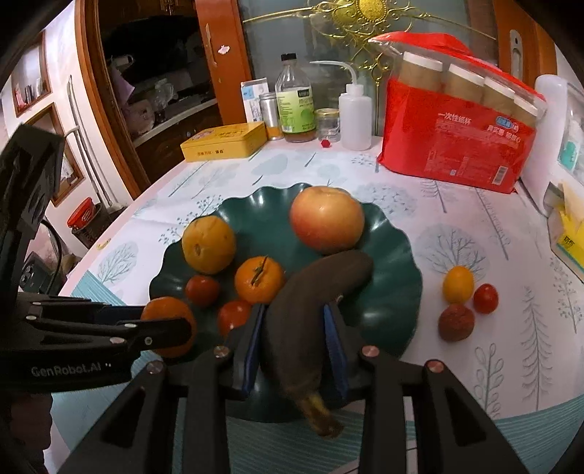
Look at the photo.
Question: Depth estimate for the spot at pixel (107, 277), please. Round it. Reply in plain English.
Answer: Around 9 inches.

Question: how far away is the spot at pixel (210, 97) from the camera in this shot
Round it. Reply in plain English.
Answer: Looks like 54 inches.

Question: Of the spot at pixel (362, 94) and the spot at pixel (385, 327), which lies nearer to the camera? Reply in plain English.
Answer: Pretty sure it's the spot at pixel (385, 327).

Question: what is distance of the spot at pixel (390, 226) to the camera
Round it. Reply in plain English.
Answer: Roughly 8 inches from the viewpoint.

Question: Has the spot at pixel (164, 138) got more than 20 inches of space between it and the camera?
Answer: Yes

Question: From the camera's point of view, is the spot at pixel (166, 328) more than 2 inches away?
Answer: Yes

